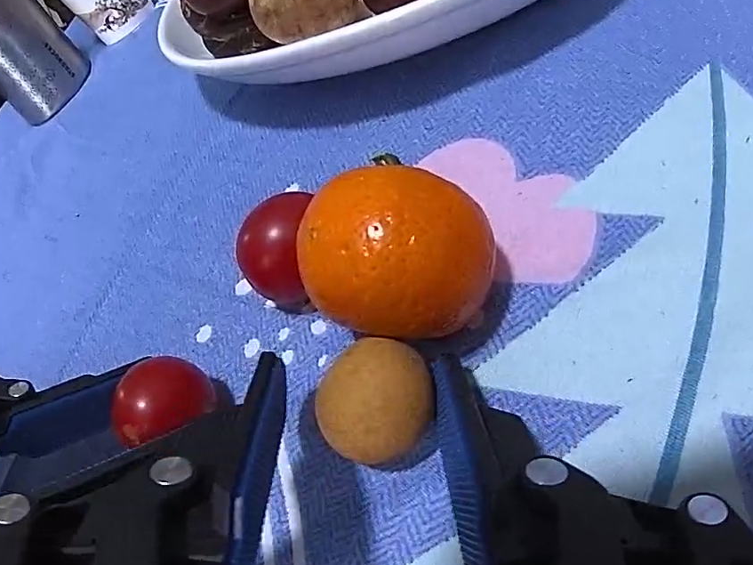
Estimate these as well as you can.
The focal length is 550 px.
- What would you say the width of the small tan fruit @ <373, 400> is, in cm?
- about 2.5 centimetres
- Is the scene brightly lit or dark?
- Brightly lit
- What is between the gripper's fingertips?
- A small round tan fruit
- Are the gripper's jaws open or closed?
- Partly open
